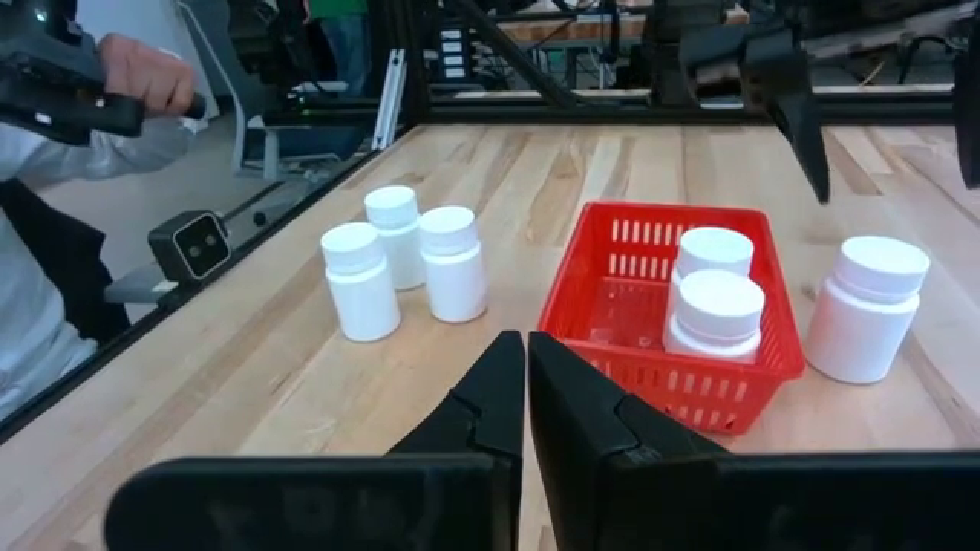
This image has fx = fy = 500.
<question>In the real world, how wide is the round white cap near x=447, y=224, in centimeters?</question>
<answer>3.5cm</answer>
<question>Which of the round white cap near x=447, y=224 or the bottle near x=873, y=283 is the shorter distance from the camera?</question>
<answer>the bottle</answer>
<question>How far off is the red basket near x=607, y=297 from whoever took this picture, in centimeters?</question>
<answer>34.6cm</answer>
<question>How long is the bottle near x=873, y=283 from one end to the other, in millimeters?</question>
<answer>78mm</answer>
